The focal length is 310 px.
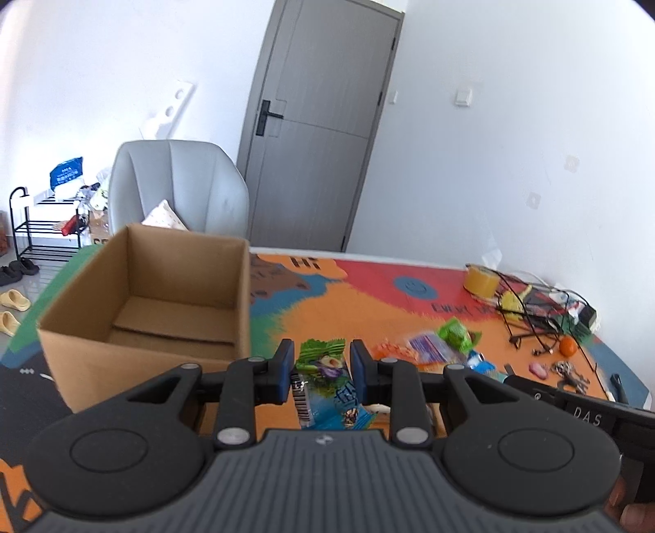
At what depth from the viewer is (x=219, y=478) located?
4.5cm

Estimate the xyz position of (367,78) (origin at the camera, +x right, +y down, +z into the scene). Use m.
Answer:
(0.287, -1.288, 1.702)

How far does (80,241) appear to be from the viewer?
1454 mm

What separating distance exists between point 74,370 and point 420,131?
1.686 meters

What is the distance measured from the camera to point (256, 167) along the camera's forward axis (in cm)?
179.7

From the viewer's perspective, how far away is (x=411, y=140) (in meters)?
1.525

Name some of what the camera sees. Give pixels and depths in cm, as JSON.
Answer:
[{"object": "cardboard box", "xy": [135, 312], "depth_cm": 31.0}]

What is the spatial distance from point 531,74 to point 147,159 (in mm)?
1345

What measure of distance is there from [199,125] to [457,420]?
191.7 cm

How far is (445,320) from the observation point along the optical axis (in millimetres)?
484

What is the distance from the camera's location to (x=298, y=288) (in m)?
0.475

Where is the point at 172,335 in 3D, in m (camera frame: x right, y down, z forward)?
(-0.162, 0.065, 0.295)

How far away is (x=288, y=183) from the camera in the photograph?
1.911 m

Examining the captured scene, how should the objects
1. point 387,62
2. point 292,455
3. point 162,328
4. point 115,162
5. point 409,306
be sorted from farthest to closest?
1. point 387,62
2. point 115,162
3. point 409,306
4. point 162,328
5. point 292,455

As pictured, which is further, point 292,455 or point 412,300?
point 412,300

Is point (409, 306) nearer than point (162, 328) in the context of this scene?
No

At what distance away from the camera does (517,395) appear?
7.1cm

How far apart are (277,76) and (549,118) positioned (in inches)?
58.78
